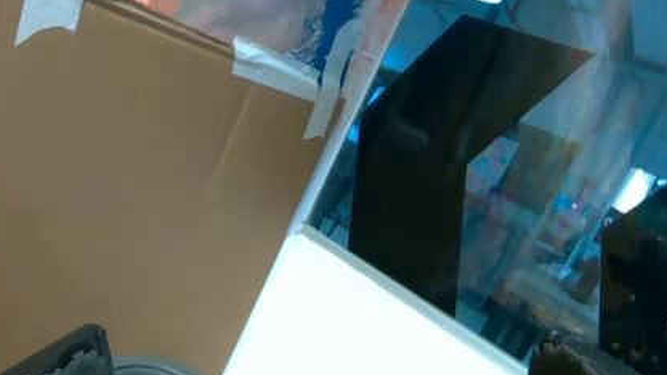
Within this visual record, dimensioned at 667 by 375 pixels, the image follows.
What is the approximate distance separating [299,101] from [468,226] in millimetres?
307

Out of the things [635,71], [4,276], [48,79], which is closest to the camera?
[48,79]

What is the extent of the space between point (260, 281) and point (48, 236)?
41.1cm

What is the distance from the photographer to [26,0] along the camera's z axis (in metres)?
0.410

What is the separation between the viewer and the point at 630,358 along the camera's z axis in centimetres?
66.0

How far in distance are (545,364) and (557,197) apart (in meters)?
0.679

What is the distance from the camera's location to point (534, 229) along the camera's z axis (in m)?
0.727

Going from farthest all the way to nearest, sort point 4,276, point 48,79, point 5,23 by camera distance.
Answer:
point 4,276 → point 48,79 → point 5,23

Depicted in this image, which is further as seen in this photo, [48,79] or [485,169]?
[485,169]

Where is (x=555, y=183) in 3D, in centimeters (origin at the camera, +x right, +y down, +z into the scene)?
(30.2, -0.6, 71.7)

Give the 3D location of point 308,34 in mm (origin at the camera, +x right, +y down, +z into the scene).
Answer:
(-34, -208, 699)

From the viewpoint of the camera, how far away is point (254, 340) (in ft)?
2.993

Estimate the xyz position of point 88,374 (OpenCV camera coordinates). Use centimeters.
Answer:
(-4.3, 3.3, 9.2)

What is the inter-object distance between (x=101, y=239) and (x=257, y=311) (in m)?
0.392

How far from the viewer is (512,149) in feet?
2.458

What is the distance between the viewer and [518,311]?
2.392 ft

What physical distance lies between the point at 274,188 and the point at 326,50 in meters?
0.219

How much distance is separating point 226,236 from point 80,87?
1.094 feet

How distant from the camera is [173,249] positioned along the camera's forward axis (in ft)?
2.233

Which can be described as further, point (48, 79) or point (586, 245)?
point (586, 245)

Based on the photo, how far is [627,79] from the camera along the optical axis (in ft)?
2.238

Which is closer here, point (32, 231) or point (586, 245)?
point (32, 231)

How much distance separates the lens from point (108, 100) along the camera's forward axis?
0.508m
